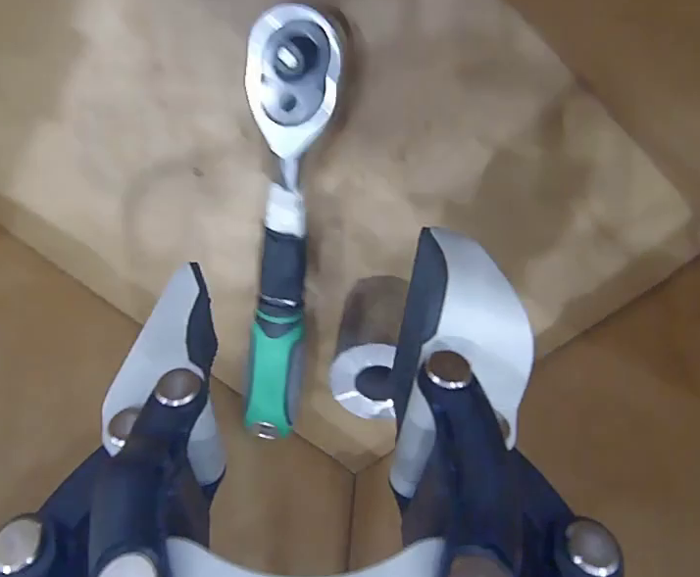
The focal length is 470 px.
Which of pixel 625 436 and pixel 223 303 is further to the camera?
pixel 223 303

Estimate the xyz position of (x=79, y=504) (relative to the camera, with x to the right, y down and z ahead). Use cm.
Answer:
(-4.2, 3.4, 7.3)

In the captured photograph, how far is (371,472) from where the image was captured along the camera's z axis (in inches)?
11.17

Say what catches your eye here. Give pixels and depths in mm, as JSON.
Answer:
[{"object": "box floor", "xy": [125, 52], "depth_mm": 170}, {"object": "ratchet wrench", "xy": [285, 170], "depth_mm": 165}, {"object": "short metal cylinder", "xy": [369, 352], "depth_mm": 225}]

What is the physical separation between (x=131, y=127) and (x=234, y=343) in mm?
118

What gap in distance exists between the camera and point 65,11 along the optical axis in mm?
163

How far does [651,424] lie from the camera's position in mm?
177

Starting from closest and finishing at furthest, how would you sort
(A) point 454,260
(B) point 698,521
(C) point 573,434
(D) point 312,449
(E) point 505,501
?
(E) point 505,501
(A) point 454,260
(B) point 698,521
(C) point 573,434
(D) point 312,449

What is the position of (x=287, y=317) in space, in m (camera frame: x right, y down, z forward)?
(-0.028, 0.015, 0.207)

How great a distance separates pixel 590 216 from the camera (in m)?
0.190

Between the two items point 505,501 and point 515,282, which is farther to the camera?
point 515,282

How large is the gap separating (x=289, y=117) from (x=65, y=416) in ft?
0.501

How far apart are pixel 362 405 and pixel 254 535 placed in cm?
7.6

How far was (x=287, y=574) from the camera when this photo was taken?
0.742 feet

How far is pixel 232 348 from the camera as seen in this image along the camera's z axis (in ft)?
0.821

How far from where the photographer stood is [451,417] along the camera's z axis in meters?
0.080

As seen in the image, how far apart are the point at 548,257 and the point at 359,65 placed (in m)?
0.112

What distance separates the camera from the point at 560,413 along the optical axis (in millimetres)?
210
